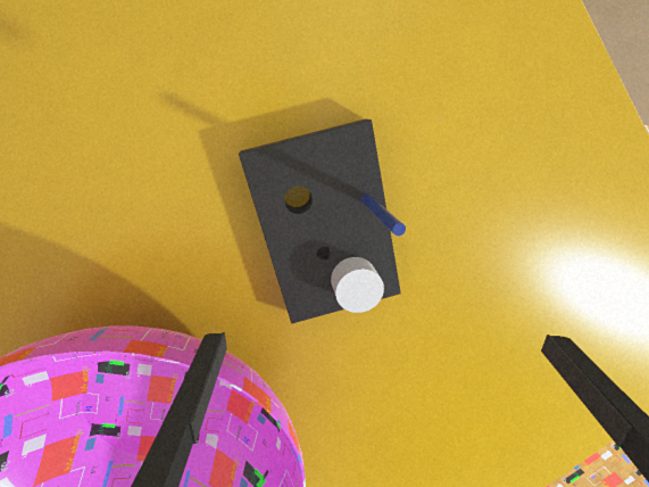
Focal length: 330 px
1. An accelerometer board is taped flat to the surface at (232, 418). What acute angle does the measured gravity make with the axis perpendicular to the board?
~32 deg.
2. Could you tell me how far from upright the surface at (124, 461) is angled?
~58 deg.
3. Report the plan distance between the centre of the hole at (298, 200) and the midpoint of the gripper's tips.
~30 mm.
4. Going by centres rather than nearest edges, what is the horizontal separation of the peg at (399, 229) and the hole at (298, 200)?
~44 mm.
